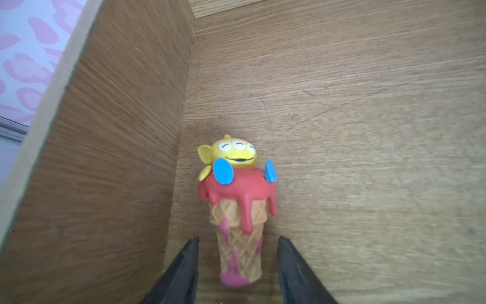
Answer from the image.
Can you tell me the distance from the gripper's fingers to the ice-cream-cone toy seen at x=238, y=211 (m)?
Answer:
0.032 m
